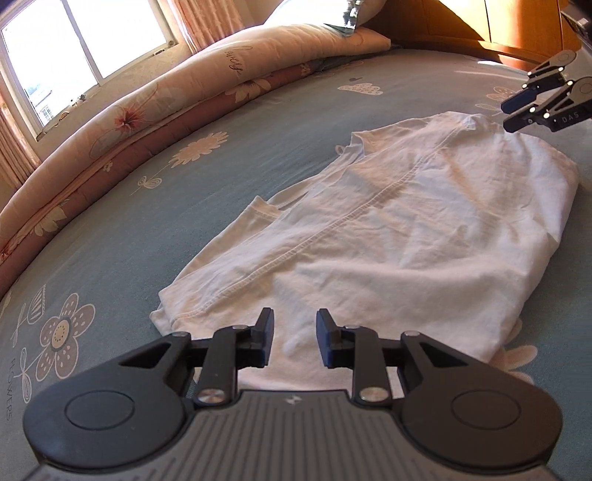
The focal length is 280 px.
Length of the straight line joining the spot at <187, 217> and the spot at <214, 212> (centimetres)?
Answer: Going straight from the spot at <187, 217> to the spot at <214, 212> covers 4.6 cm.
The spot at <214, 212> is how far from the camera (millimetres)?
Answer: Seen from the camera, the spot at <214, 212> lies at a depth of 359 mm.
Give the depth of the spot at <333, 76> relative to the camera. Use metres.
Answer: The camera is separated from the spot at <333, 76> by 0.687 m.
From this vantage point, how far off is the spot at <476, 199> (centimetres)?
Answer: In this image, the depth of the spot at <476, 199> is roughly 22.9 cm.
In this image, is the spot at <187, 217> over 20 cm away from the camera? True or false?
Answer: True
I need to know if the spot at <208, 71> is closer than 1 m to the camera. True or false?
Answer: True
